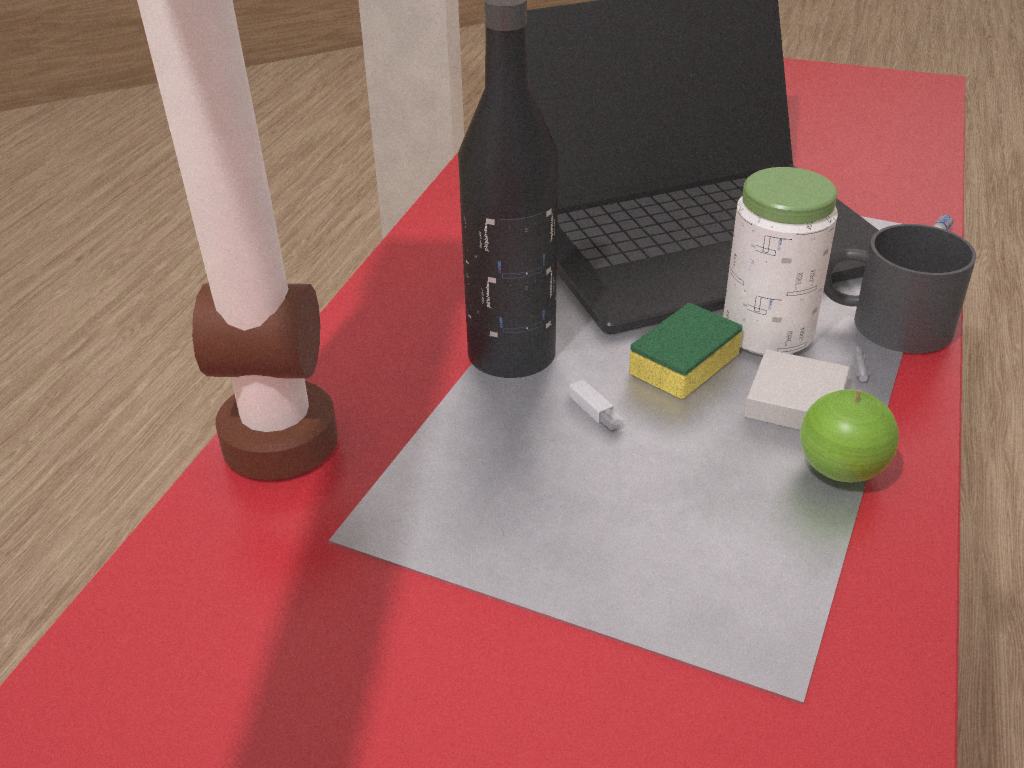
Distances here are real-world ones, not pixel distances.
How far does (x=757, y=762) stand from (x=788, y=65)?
3.545ft

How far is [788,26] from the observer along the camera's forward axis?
4.113 meters

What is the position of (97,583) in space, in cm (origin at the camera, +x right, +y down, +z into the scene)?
(-28.0, 13.5, 72.6)

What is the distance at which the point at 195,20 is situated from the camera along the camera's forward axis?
59.6cm

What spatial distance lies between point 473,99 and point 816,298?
2.878m

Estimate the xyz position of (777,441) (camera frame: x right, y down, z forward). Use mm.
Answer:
(205, 44, 828)

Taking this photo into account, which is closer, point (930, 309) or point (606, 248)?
point (930, 309)

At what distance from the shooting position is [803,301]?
879mm

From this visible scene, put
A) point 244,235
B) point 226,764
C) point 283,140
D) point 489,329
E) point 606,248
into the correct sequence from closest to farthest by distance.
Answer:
point 226,764, point 244,235, point 489,329, point 606,248, point 283,140

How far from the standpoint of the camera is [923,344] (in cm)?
91.1

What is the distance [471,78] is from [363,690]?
3.337 m

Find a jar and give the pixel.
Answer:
(780,258)

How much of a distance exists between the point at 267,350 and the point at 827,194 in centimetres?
44.8

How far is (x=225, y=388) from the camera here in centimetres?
235.4

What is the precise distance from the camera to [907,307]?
893 mm

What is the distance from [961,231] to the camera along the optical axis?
1.086m

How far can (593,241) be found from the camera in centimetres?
105.0

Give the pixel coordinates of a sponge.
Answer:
[685, 350]

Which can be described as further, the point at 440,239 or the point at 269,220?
the point at 440,239
